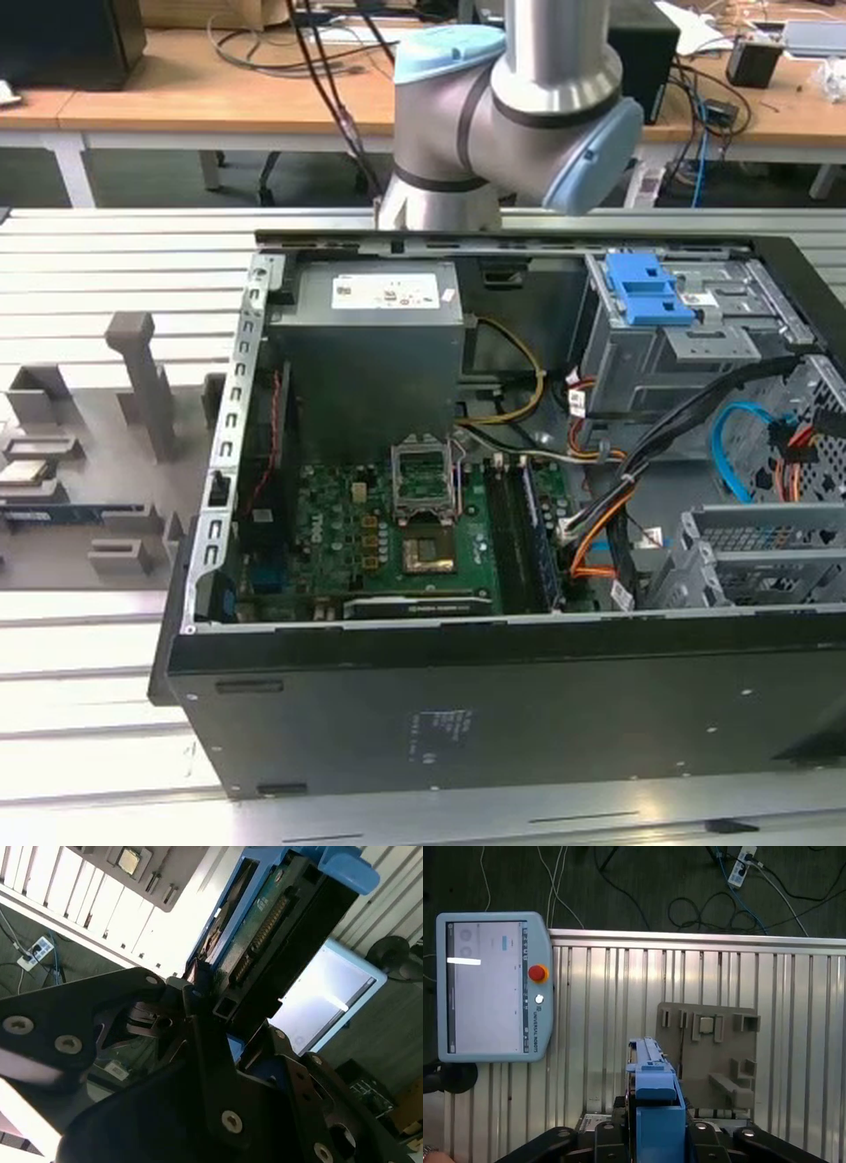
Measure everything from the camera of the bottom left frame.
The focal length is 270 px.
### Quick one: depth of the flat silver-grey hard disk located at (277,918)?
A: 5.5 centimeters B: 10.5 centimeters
B

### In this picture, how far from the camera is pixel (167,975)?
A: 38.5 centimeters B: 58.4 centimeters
B

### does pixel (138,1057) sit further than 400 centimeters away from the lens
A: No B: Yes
A

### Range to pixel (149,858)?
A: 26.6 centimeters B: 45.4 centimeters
B

